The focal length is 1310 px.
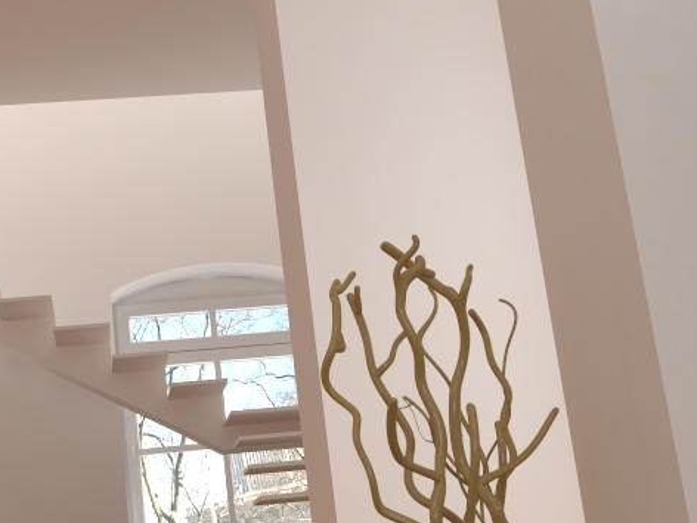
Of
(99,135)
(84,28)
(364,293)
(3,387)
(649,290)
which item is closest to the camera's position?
(649,290)

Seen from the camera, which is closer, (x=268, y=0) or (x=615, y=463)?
(x=615, y=463)

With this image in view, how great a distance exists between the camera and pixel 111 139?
328 inches

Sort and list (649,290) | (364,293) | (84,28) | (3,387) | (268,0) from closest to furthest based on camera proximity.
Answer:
1. (649,290)
2. (364,293)
3. (268,0)
4. (84,28)
5. (3,387)

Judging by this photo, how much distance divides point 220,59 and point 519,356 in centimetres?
315

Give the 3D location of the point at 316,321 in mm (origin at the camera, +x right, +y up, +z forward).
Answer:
(-102, -189, 4150)

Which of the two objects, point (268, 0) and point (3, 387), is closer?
point (268, 0)

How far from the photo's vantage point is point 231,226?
831 cm

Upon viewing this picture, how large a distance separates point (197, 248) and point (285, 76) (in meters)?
3.99

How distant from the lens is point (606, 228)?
1.80m

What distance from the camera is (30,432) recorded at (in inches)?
305

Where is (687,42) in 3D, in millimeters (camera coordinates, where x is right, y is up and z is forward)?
(451, 294, 1802)

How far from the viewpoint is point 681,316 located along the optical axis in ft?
5.56

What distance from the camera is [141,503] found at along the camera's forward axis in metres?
8.08

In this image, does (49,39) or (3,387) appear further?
(3,387)

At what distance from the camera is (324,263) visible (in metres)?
4.20

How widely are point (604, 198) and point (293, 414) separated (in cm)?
543

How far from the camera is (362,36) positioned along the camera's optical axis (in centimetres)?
444

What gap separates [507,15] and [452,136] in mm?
2272

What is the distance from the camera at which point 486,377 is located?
4.20 m

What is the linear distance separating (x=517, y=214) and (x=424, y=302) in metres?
0.44

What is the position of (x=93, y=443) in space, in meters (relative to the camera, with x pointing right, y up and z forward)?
(-1.53, -1.10, 7.80)

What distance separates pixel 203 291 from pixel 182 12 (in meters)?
2.70
